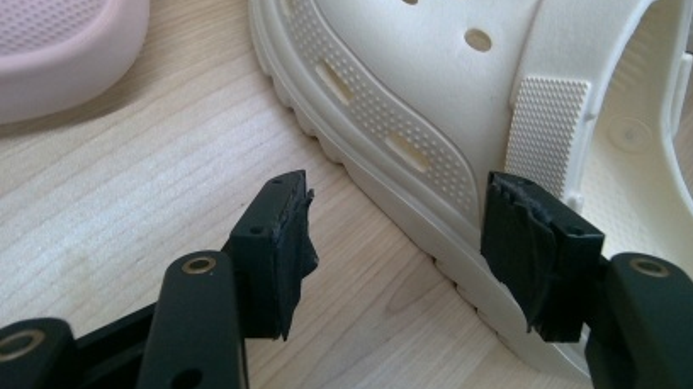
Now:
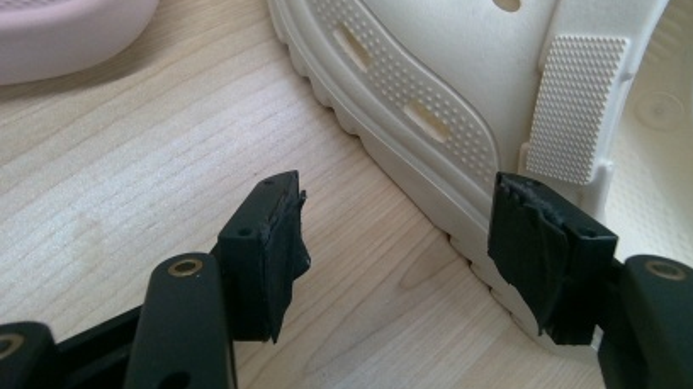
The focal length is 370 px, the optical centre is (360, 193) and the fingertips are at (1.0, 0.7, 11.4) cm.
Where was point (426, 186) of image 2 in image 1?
[410, 213]
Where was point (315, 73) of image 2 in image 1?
[298, 105]
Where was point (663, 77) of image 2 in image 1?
[631, 104]
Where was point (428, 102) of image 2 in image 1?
[408, 135]
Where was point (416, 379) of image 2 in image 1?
out of view
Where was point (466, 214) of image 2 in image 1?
[448, 239]
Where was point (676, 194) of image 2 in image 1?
[650, 213]
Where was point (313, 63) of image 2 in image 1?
[296, 95]
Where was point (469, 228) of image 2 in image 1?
[453, 251]
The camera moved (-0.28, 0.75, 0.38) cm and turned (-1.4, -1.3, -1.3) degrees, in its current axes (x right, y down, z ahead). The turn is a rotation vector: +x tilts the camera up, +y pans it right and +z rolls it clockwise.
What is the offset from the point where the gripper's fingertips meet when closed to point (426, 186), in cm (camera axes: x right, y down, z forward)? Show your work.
Same point in image 1: (410, 213)
Lens distortion: small
Without the rotation = (410, 213) rotated by (1.4, 1.3, 1.3) degrees = (418, 205)
Parallax in y = 205 − 186 = 19 px
Pixels from centre = 205 − 193 = 12 px
Depth = (focal length × move down − pixels from centre × move ahead) ÷ parallax = (370 × 0.75 − 12 × 0.38) ÷ 19 = (277.5 − 4.56) ÷ 19 = 272.94 ÷ 19 = 14.4 cm
Right of the camera = (x − centre x) × depth ÷ focal length = (426 − 360) × 14.4 ÷ 370 = 2.6 cm
Down from the camera = (y − centre y) × depth ÷ focal length = (186 − 193) × 14.4 ÷ 370 = -0.3 cm
Offset = (right, down, depth) − fingertips = (2.6, -0.3, 14.4) − (1.0, 0.7, 11.4) = (1.6, -1.0, 3.0) cm
Is that point where the fingertips would close? no
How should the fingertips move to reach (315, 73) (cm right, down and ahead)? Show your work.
Same point in image 1: (298, 105)
Lens distortion: small
Without the rotation = (298, 105) rotated by (1.4, 1.3, 1.3) degrees = (308, 94)
Parallax in y = 94 − 73 = 21 px
Pixels from centre = 94 − 193 = -99 px
Depth = (focal length × move down − pixels from centre × move ahead) ÷ parallax = (370 × 0.75 − (-99) × 0.38) ÷ 21 = (277.5 − (-37.62)) ÷ 21 = 315.12 ÷ 21 = 15.0 cm
Right of the camera = (x − centre x) × depth ÷ focal length = (315 − 360) × 15.0 ÷ 370 = -1.8 cm
Down from the camera = (y − centre y) × depth ÷ focal length = (73 − 193) × 15.0 ÷ 370 = -4.9 cm
Offset = (right, down, depth) − fingertips = (-1.8, -4.9, 15.0) − (1.0, 0.7, 11.4) = (-2.8, -5.6, 3.6) cm
Is that point where the fingertips would close? no
